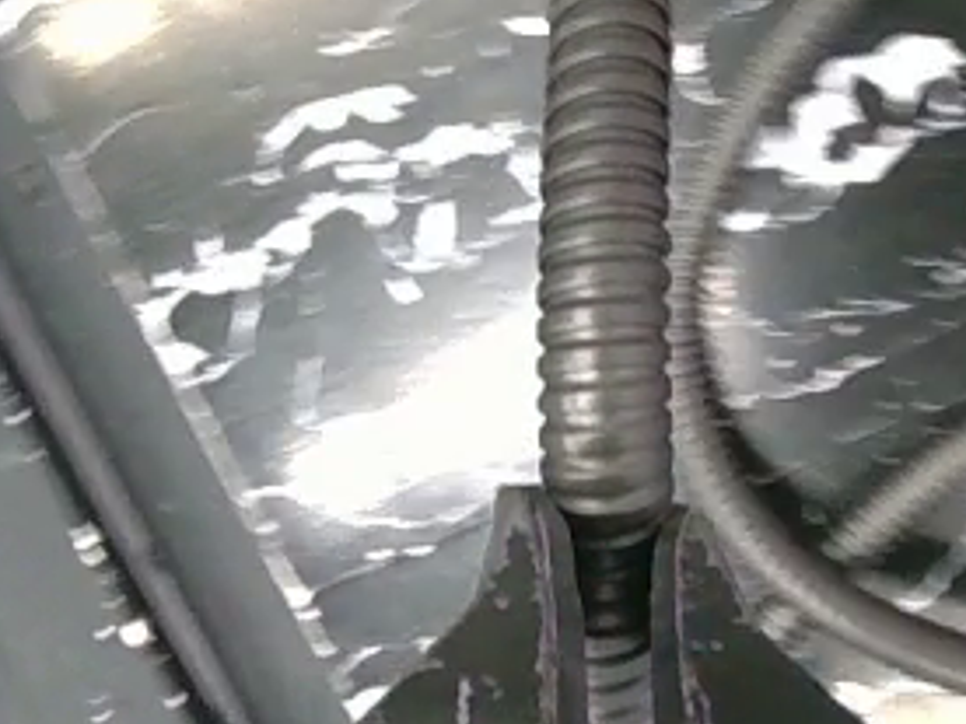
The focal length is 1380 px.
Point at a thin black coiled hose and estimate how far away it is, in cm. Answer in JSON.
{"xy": [607, 127], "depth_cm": 13.0}
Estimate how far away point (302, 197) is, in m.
0.330
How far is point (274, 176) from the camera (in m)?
0.330
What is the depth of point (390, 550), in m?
0.345
